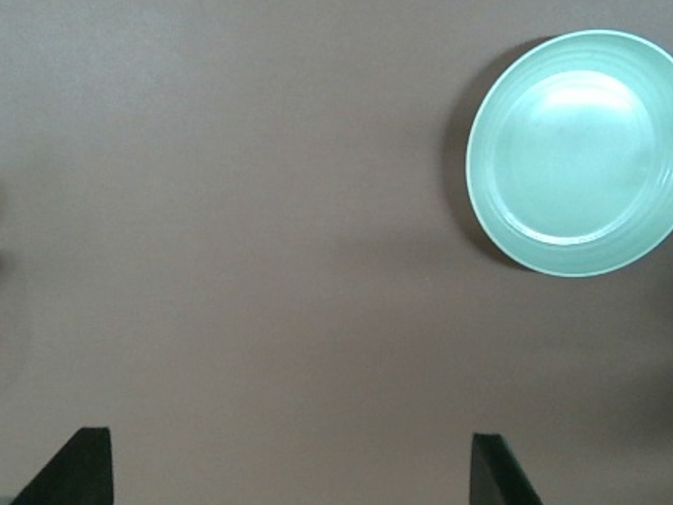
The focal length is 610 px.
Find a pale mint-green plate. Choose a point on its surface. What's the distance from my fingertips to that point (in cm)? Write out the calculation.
Where the fingertips would meet: pixel (292, 467), depth: about 16.4 cm
Pale mint-green plate: pixel (585, 158), depth: about 50.9 cm
Forward = object depth - fingertip depth = 50.9 - 16.4 = 34.5 cm
Right of the fingertips: about 22.4 cm
Down from the fingertips: about -12.8 cm
Straight-line distance = sqrt(forward^2 + right^2 + down^2) = sqrt(34.5^2 + 22.4^2 + (-12.8)^2) = 43.1 cm
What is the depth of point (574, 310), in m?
0.546
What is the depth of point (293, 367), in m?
0.545
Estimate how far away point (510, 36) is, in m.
0.486
